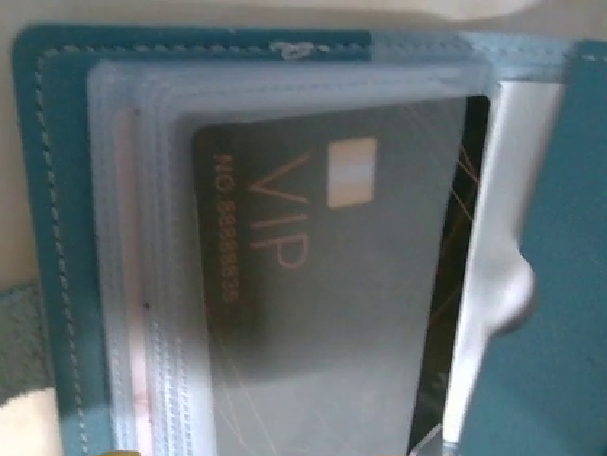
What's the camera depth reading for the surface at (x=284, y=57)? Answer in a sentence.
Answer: The photo places the surface at (x=284, y=57) at a depth of 98 mm.
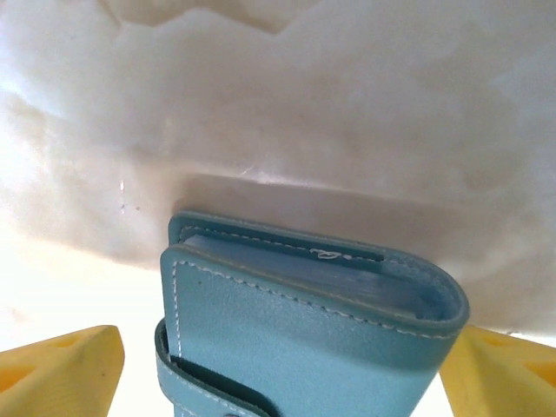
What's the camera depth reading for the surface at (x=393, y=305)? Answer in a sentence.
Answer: The photo places the surface at (x=393, y=305) at a depth of 77 mm.
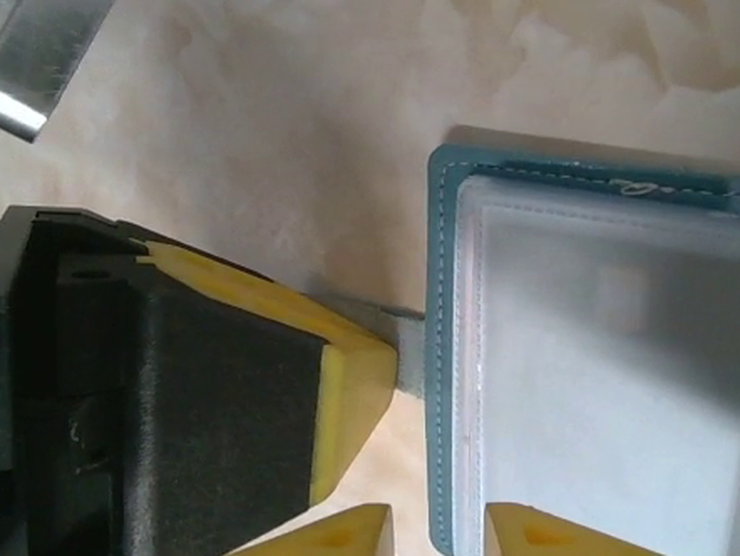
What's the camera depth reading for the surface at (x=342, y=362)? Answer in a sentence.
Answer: The photo places the surface at (x=342, y=362) at a depth of 131 mm.
